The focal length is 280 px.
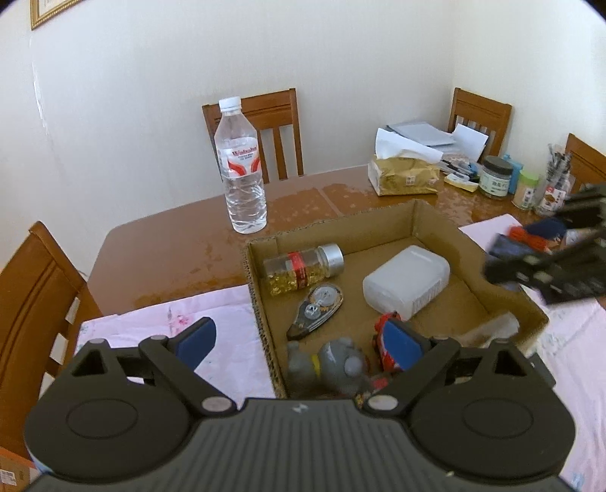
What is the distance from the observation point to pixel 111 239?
51.2 centimetres

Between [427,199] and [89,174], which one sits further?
[89,174]

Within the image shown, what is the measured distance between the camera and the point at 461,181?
0.548 m

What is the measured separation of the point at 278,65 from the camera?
3.244ft

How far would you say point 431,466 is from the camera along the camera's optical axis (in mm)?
37

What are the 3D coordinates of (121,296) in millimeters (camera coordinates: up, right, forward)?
(-67, -281, 377)

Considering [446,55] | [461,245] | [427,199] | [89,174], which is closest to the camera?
[461,245]

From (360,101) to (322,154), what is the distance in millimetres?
329

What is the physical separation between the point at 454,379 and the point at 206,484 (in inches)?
3.37

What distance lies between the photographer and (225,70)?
3.089ft

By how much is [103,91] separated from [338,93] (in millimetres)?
1041

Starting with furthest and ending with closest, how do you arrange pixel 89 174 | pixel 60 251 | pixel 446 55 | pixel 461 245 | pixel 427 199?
pixel 446 55 > pixel 89 174 > pixel 427 199 > pixel 60 251 > pixel 461 245

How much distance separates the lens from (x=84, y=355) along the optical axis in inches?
2.75

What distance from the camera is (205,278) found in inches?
15.50

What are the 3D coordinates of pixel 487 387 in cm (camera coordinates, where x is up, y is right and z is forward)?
(-3.6, 5.0, 5.7)

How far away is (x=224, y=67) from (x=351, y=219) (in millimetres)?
988

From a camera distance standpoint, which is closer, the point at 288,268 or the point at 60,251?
the point at 288,268

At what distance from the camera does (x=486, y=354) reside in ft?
0.248

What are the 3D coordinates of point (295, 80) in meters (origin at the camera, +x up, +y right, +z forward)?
(0.751, -0.019, 1.050)

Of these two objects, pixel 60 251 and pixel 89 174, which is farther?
pixel 89 174

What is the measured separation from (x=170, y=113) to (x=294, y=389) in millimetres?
1159

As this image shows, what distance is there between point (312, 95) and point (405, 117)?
53.6 centimetres

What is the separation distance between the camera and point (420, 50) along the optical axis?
106.8cm
